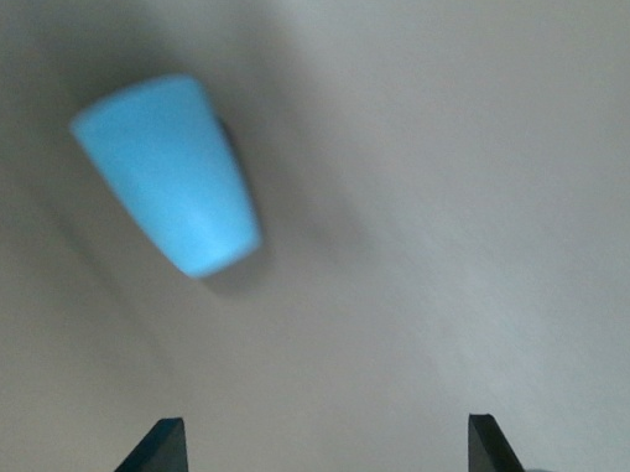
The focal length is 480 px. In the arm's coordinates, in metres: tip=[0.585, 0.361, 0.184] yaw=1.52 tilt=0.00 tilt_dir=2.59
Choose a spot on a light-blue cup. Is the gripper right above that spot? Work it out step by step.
Light-blue cup: pixel (154, 140)
Going straight down, the gripper lands at: (341, 303)
Gap right in the image ≈ -0.098 m
Gap up in the image ≈ 0.108 m
Image right, in the arm's axes = (cos(yaw), sin(yaw)) = (cos(1.52), sin(1.52)) = (0.051, 0.999)
Image up, in the arm's axes = (-sin(yaw), cos(yaw)) = (-0.999, 0.051)
Move = gap right × image right + gap up × image up = -0.098 × (0.051, 0.999) + 0.108 × (-0.999, 0.051) = (-0.113, -0.092) m
Target = tip + move = (0.585, 0.361) + (-0.113, -0.092) = (0.472, 0.269) m
Length of the move = √((-0.113)² + (-0.092)²) = 0.146 m
Lined up (within 0.02 m)? 0.146 ≥ 0.02, so no
